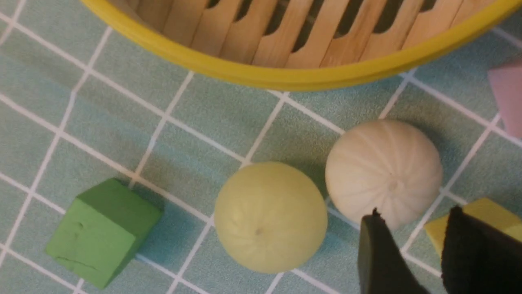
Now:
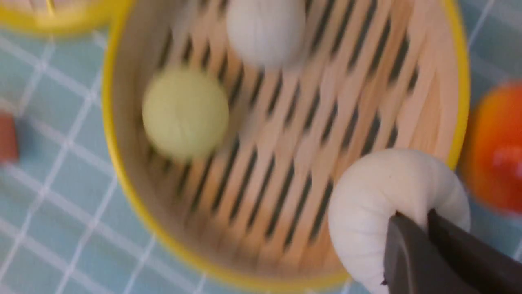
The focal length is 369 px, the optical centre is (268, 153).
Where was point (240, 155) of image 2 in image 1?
out of view
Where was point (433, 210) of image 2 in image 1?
on the gripper
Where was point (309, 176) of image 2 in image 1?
out of view
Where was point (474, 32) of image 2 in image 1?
out of view
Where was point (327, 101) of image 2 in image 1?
out of view
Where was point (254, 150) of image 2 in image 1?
out of view
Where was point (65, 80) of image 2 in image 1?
out of view
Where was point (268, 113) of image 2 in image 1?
out of view
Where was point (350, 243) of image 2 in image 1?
moved
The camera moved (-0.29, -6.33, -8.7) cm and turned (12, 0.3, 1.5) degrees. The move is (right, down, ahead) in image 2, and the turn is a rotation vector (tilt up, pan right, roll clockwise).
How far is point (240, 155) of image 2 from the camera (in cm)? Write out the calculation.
Same point in image 1: out of view, so can't triangulate
Depth by eye: about 25.9 cm
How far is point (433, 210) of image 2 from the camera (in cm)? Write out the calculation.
Same point in image 1: it moves with the camera, so can't triangulate
Depth by eye: about 10.6 cm
